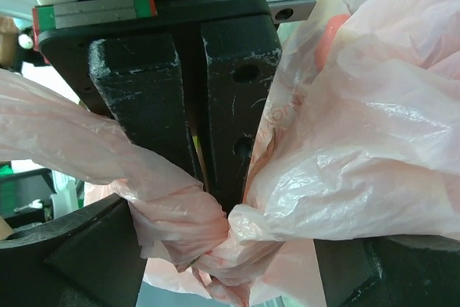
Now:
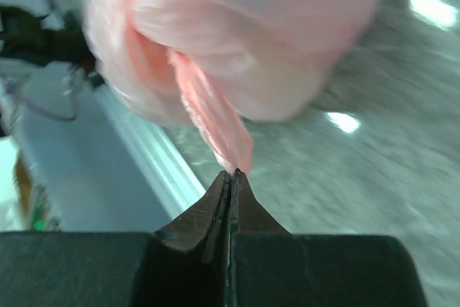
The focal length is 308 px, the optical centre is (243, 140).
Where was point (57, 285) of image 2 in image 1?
on the gripper
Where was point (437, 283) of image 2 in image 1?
out of view
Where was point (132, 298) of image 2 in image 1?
on the gripper
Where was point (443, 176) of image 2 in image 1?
out of view
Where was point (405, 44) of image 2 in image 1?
out of view
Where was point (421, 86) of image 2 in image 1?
out of view
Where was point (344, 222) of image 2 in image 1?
out of view
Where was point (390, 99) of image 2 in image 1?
out of view
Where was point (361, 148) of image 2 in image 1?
out of view
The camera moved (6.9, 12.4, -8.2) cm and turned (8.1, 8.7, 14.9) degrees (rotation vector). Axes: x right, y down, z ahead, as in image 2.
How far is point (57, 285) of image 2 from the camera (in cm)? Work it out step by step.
In image 1: it moves with the camera, so can't triangulate
Depth ≈ 3.1 cm
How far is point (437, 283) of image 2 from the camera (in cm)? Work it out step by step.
In image 1: out of view, so can't triangulate
Depth ≈ 24.8 cm
